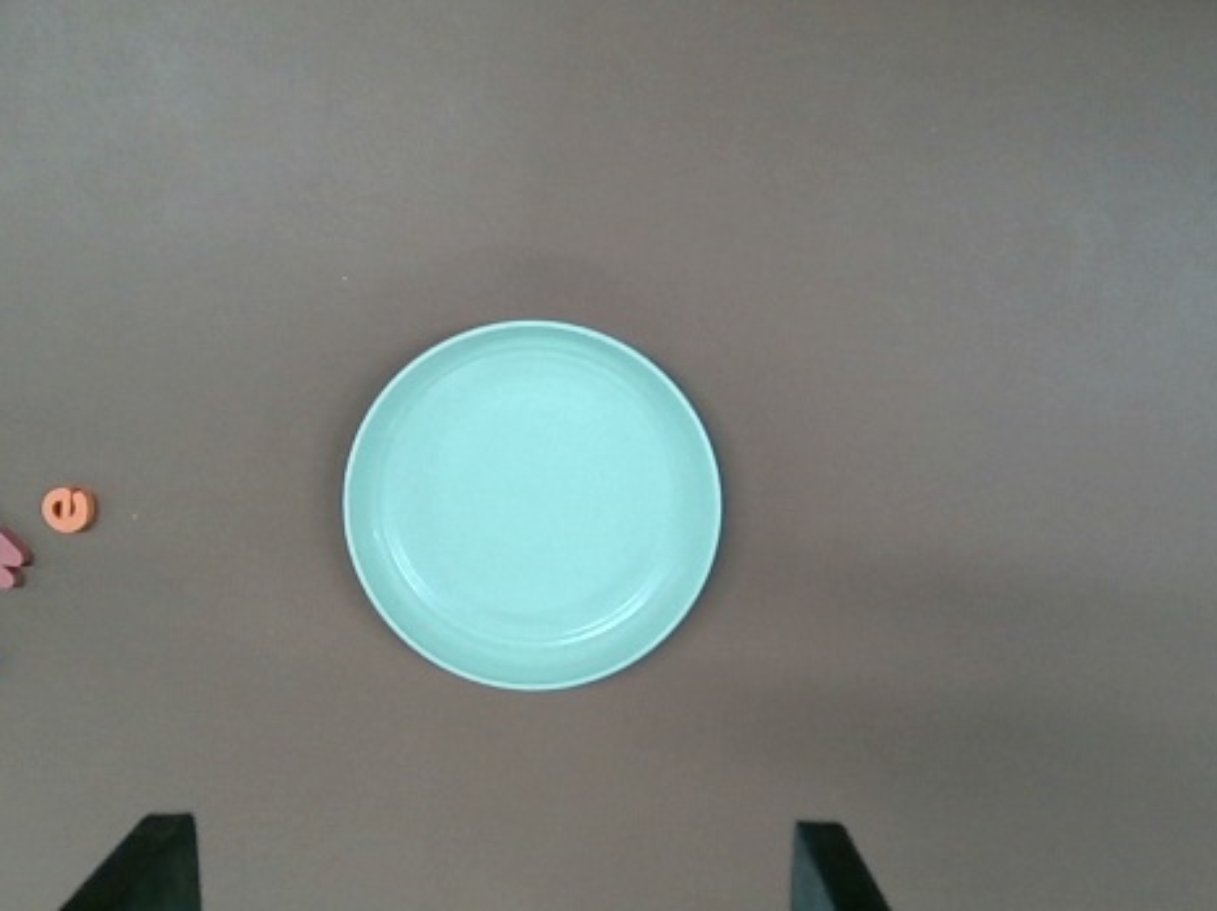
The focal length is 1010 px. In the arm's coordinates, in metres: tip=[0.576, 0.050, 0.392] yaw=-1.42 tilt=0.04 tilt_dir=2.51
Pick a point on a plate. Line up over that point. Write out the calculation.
Plate: pixel (531, 484)
Where the gripper would land: (564, 482)
Error right in the image ≈ -0.018 m
Error up in the image ≈ -0.001 m
Image right, in the arm's axes = (cos(yaw), sin(yaw)) = (cos(-1.42), sin(-1.42)) = (0.150, -0.989)
Image up, in the arm's axes = (-sin(yaw), cos(yaw)) = (0.989, 0.150)
Move = error right × image right + error up × image up = -0.018 × (0.150, -0.989) + (-0.001) × (0.989, 0.150) = (-0.004, 0.018) m
New position = tip + move = (0.576, 0.050) + (-0.004, 0.018) = (0.572, 0.068) m
Length of the move = √((-0.004)² + 0.018²) = 0.018 m
Lined up before moving (within 0.02 m)? 0.018 < 0.02, so yes
